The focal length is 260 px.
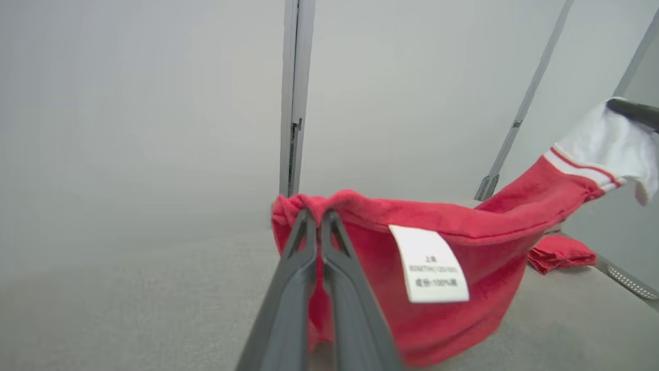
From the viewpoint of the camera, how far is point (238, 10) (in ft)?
1.912

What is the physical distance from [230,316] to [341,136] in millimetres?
624

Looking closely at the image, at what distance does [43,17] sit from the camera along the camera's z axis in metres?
0.446

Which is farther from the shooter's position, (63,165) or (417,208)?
(63,165)

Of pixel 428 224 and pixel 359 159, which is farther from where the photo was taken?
pixel 359 159

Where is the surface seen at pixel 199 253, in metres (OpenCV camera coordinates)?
(-0.226, 0.117, 0.448)

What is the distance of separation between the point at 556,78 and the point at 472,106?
452mm

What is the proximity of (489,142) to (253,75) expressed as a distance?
1.037 metres

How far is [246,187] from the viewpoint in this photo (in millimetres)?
782

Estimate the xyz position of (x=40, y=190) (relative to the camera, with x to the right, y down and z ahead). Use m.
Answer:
(-0.663, 0.011, 0.562)

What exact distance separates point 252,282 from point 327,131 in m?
0.534

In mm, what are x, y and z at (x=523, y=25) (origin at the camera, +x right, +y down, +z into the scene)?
(703, -581, 957)

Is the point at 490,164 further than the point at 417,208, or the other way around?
the point at 490,164

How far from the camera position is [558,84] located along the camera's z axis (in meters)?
1.121

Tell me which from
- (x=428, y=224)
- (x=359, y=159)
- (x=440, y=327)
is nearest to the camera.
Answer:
(x=428, y=224)

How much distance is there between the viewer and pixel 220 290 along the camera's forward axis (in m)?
0.375

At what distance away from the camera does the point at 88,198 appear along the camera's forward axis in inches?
24.17

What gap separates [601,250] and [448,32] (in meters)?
1.094

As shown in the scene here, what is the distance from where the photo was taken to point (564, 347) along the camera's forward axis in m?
0.349

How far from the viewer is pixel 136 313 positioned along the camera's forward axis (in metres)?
0.330

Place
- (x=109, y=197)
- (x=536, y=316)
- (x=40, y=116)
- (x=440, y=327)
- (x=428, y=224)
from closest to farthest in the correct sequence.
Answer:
1. (x=428, y=224)
2. (x=440, y=327)
3. (x=536, y=316)
4. (x=40, y=116)
5. (x=109, y=197)

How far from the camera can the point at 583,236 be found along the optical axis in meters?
1.101

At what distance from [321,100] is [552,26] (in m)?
1.005
